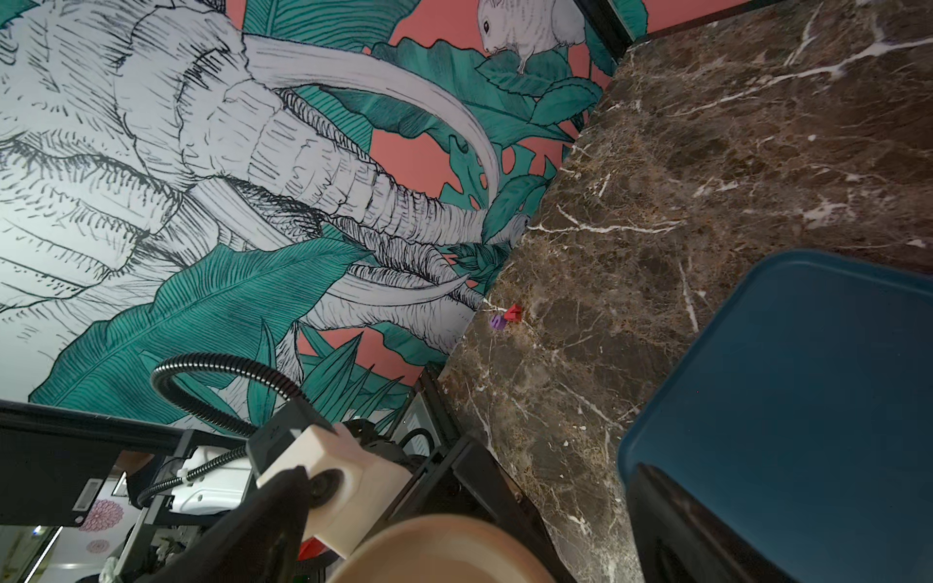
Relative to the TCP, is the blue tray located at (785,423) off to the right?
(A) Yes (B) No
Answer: (A)
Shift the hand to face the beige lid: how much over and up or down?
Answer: Left 0.008 m, then down 0.011 m
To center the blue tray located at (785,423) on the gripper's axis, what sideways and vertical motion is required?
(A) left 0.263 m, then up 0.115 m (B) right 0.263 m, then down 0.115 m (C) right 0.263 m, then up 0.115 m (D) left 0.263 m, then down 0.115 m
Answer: (B)
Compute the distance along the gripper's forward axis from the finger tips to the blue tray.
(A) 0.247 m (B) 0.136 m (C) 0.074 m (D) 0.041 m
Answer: (B)
